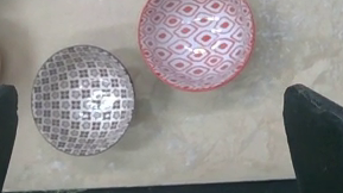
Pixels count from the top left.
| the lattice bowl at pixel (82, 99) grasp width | 0.113 meters |
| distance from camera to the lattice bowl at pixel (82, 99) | 0.532 meters |
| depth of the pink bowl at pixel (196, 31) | 0.513 meters |
